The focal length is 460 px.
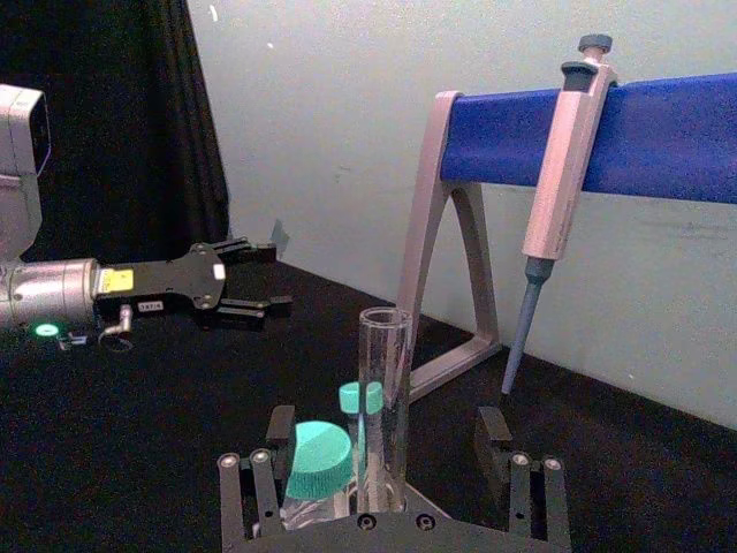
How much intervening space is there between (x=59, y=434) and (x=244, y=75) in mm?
647

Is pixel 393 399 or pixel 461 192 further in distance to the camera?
pixel 461 192

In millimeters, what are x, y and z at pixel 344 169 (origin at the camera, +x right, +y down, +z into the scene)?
(-31, -158, 669)

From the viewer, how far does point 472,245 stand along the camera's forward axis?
1.473ft

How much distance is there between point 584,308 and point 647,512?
0.194m

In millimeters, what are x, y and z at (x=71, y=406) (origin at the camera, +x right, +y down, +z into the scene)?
(-286, 126, 436)

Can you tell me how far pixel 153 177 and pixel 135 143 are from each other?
0.074 metres

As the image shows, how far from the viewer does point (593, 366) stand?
1.477 feet

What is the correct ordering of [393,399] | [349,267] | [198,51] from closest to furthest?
[393,399]
[349,267]
[198,51]

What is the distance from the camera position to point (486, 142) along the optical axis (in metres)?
0.348

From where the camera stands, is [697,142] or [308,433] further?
[697,142]

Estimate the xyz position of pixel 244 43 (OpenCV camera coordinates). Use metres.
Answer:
(-0.209, -0.403, 0.776)

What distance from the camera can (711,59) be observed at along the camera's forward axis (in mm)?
322

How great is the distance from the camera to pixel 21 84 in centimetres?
75.6

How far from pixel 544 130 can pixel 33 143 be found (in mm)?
324

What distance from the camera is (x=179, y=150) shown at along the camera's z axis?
3.009 feet

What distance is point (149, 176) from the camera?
3.031 feet

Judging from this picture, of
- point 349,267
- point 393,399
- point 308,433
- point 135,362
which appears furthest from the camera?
point 349,267

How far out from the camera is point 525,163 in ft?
1.057

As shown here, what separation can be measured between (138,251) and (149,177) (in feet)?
0.506

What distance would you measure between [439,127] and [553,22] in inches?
5.74

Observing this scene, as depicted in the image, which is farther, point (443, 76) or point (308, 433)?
point (443, 76)

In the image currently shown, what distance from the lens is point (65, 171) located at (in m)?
0.824
